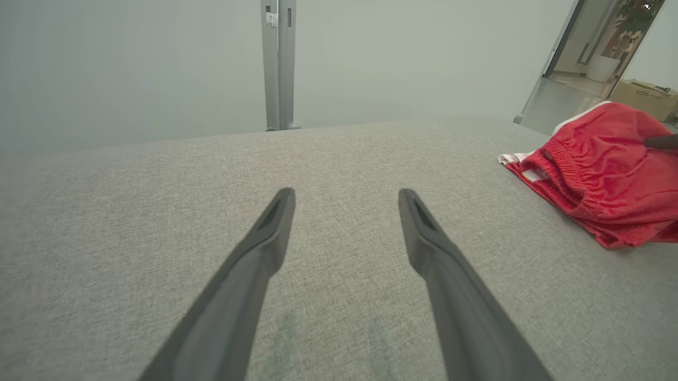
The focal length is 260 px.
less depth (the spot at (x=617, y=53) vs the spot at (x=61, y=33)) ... The spot at (x=61, y=33).
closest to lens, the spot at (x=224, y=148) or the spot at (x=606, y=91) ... The spot at (x=224, y=148).
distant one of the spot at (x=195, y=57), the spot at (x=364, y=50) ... The spot at (x=364, y=50).
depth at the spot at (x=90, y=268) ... 14.5 cm.
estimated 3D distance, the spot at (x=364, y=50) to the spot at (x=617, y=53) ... 347.5 cm.
